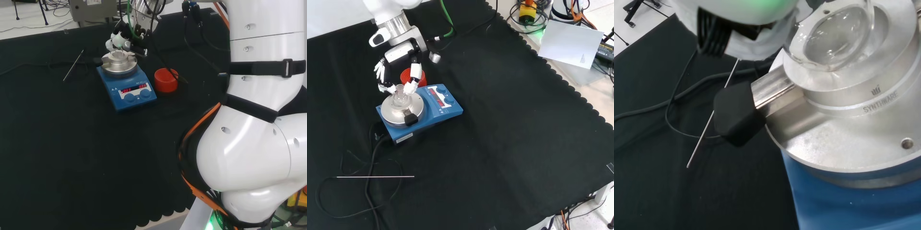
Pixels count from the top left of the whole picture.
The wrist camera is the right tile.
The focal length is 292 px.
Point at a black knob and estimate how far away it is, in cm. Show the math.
Pixel: (737, 117)
Edge pixels: (713, 125), (755, 107)
Span in the image = sqrt((755 - 713)^2 + (125 - 107)^2) = 46 px
True span ≈ 3.1 cm
Depth = focal length * true span / span in the image = 292 * 3.1 / 46 = 19.7 cm
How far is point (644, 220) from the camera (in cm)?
34.4
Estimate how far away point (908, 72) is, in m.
0.158
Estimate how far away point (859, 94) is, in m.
0.159
